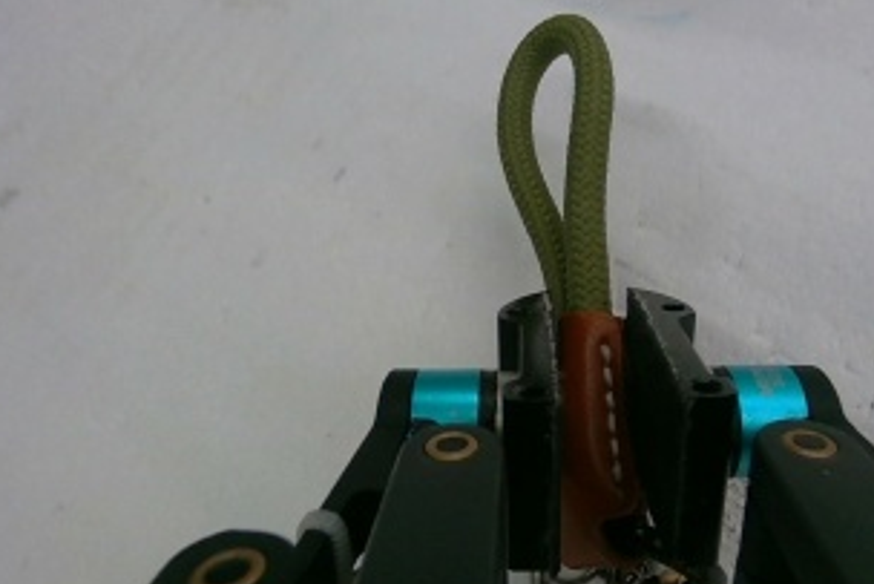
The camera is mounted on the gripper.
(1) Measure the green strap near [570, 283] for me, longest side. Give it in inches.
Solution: 2
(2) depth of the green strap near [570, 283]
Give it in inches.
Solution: 4
